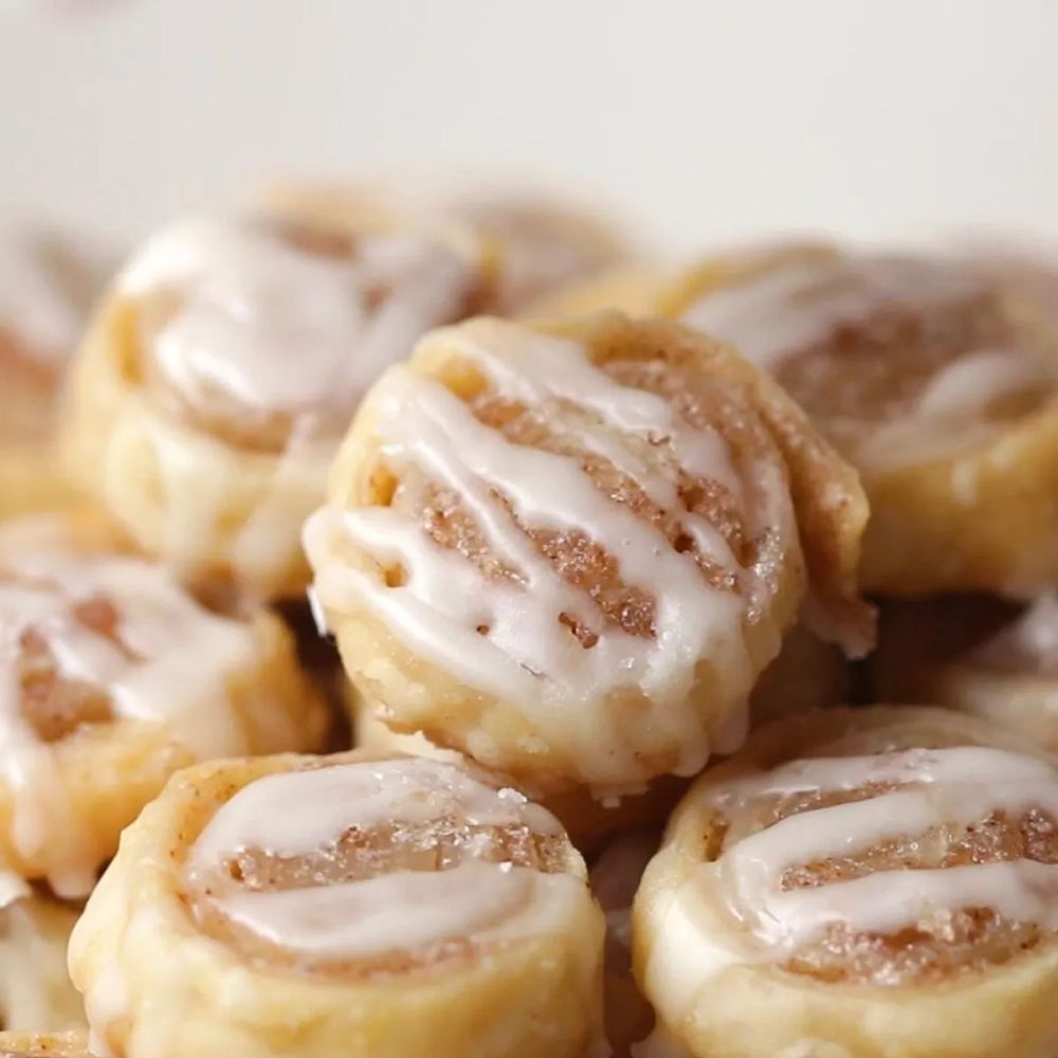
2 centimeters of clearance, enough for the mini cinnamon roll cookie at (581, 547)? Return a boolean.
Answer: false
